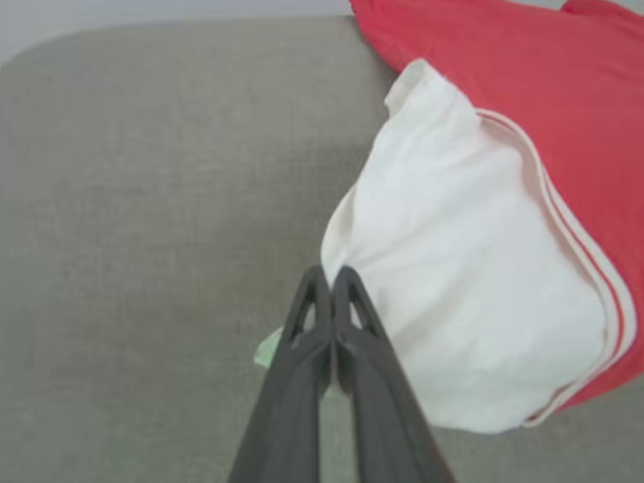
In the real scene, the spot at (634,445) and the spot at (149,173) are separated by 324 millimeters, point to point.
The distance from the camera to the spot at (175,359) comes out to 216 millimeters.
The estimated distance from the spot at (149,280) to the spot at (206,105) is 139 millimeters.
In this image, the depth of the spot at (149,173) is roughly 268 millimeters.
From the lens, the spot at (149,280) is about 235 millimeters away.
Along the camera's viewing axis, the spot at (206,105) is 294 millimeters out.
The actual distance between the spot at (248,346) and the spot at (237,218) is close to 79 millimeters.
As far as I can tell, the spot at (248,346) is 216 millimeters from the camera.
